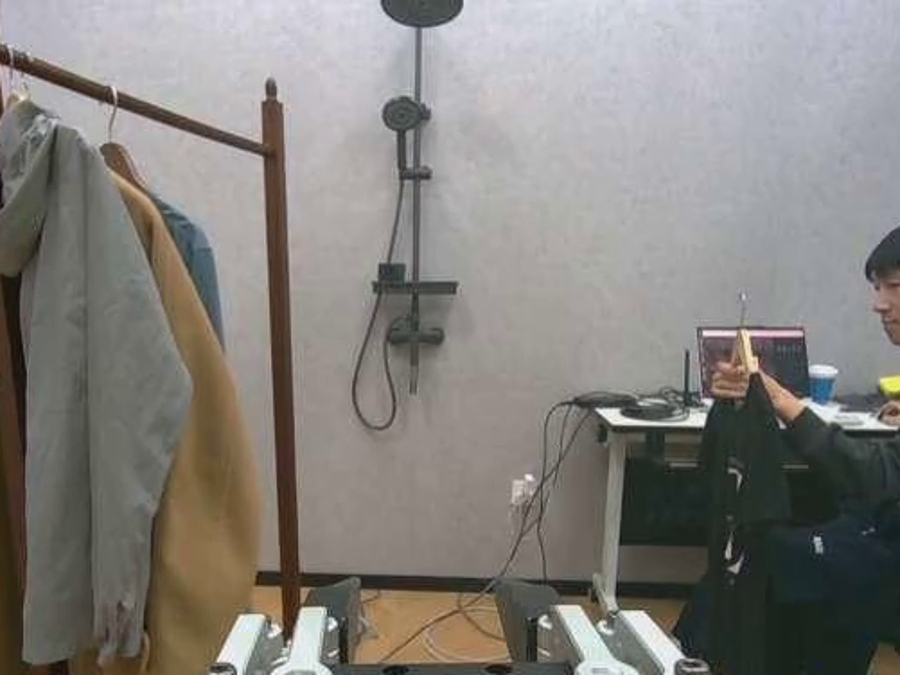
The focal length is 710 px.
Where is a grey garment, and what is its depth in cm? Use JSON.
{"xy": [110, 386], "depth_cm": 78.1}
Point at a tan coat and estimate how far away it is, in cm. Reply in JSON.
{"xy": [205, 539], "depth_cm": 91.0}
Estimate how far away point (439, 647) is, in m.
2.211
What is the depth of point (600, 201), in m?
2.301
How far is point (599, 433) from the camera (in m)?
2.213
